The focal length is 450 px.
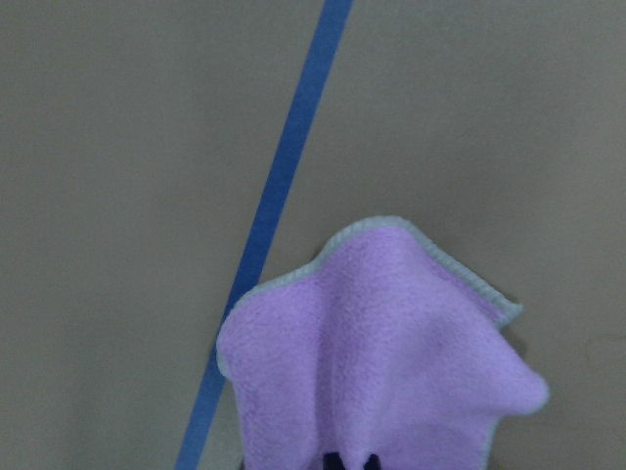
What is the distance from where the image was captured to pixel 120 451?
210mm

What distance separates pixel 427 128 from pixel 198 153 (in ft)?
0.303

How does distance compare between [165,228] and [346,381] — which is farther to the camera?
[165,228]

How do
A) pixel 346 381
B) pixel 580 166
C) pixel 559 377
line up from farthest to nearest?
pixel 559 377
pixel 580 166
pixel 346 381

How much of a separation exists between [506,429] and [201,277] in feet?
0.516

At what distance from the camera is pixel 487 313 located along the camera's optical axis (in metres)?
0.193

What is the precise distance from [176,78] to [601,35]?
0.541ft

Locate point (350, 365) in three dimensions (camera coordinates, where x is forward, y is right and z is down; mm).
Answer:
(163, 13, 47)

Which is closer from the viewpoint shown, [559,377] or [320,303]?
[320,303]

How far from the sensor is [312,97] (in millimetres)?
177

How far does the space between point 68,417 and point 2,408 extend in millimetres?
30

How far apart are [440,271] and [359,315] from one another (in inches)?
1.76

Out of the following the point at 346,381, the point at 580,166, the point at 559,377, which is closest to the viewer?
the point at 346,381

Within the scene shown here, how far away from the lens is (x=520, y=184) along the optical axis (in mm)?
186

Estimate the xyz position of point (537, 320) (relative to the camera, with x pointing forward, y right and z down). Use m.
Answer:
(0.200, 0.099, 0.039)

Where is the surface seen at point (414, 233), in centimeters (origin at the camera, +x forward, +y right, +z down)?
(18.8, 4.2, 0.0)

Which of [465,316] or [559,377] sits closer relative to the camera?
[465,316]

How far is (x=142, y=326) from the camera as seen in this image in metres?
0.197

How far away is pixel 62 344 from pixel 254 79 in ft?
0.462

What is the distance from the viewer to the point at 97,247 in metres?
0.189

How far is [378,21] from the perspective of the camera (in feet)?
0.563

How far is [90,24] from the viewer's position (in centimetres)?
17.0

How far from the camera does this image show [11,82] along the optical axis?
17.4 centimetres
